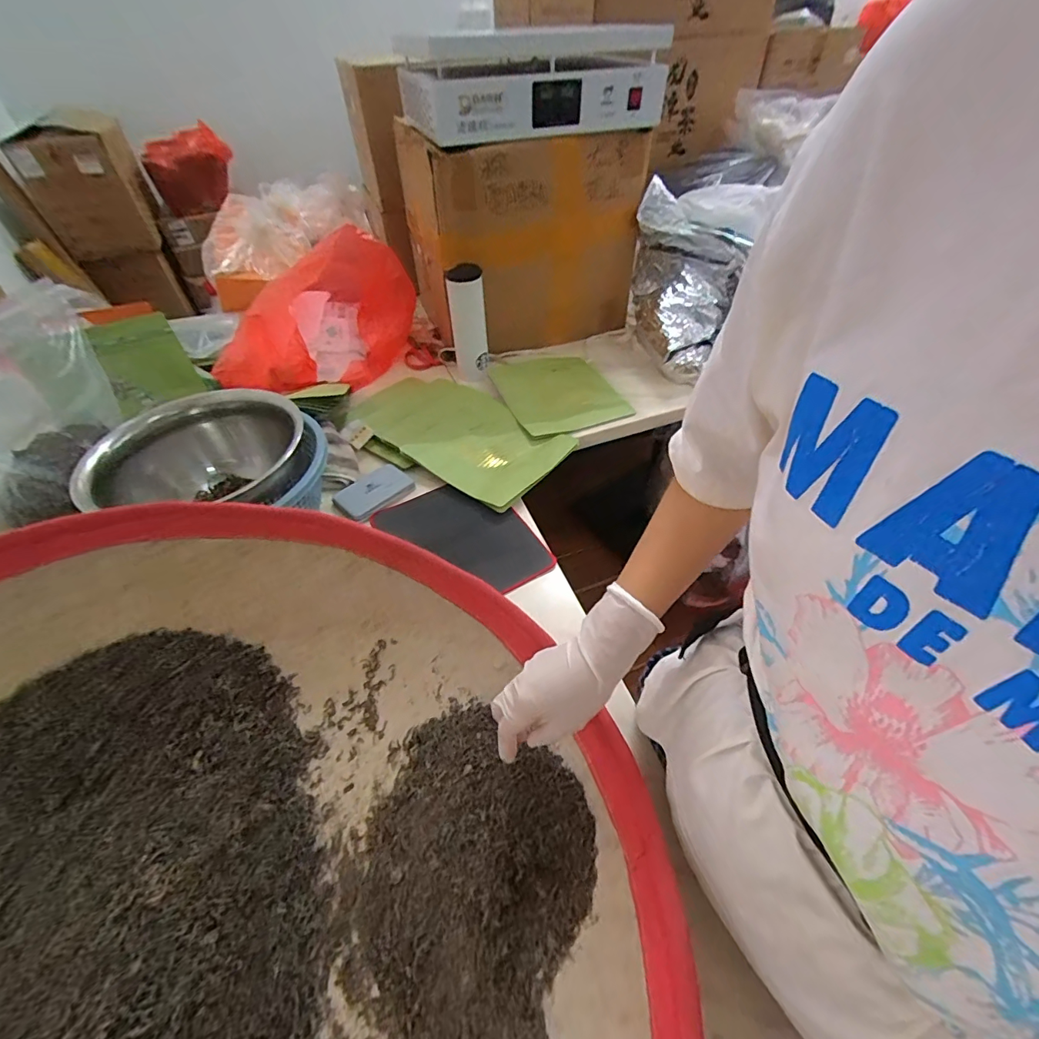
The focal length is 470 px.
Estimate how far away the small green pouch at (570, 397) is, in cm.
95.3
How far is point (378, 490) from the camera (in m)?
0.776
